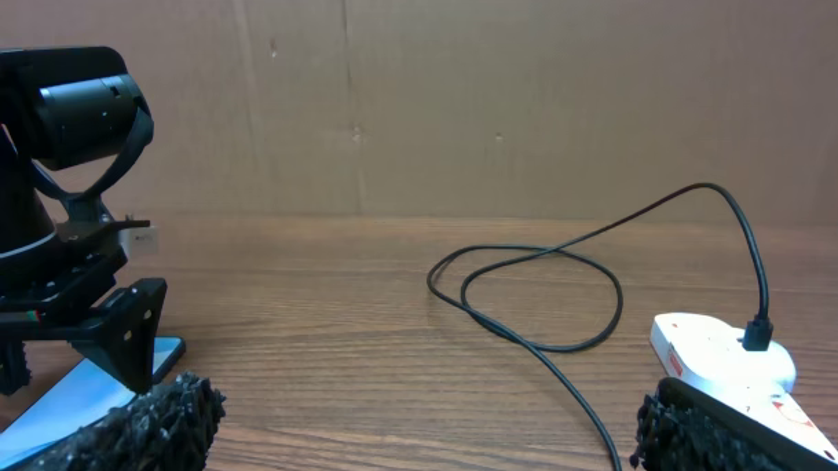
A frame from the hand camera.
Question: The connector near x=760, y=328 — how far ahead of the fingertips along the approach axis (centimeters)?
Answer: 16.1 centimetres

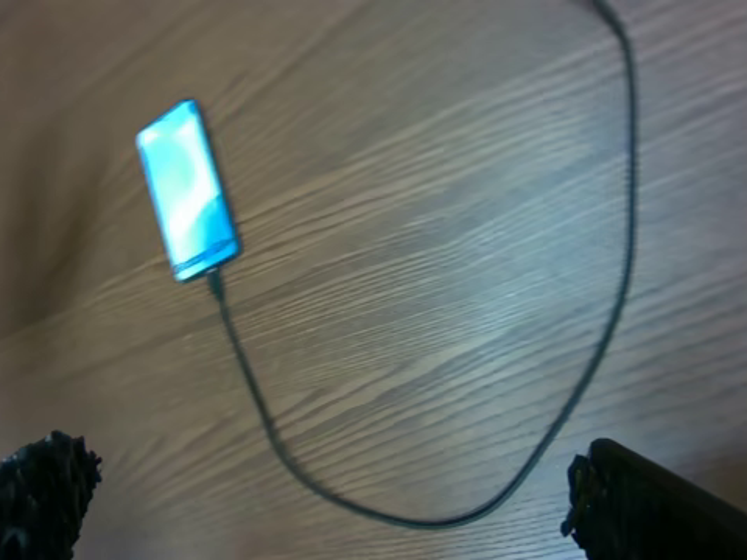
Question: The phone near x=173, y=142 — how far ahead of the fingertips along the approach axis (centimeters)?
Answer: 40.7 centimetres

